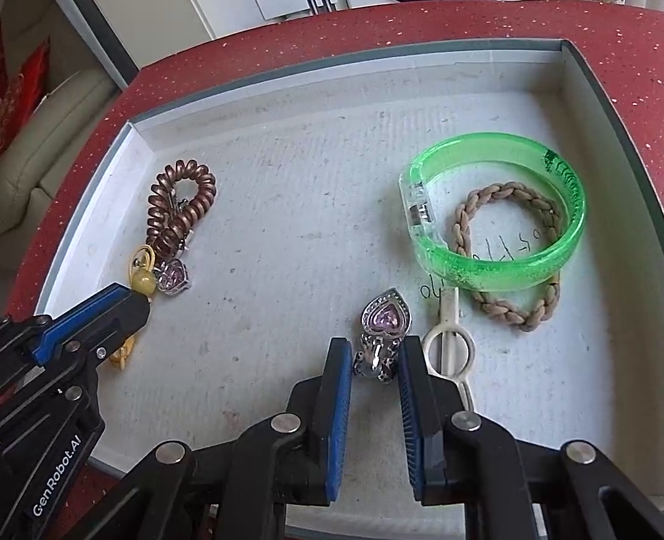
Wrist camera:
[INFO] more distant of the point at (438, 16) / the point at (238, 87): The point at (438, 16).
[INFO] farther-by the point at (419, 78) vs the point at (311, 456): 10.7 cm.
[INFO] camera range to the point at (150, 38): 73.3 cm.
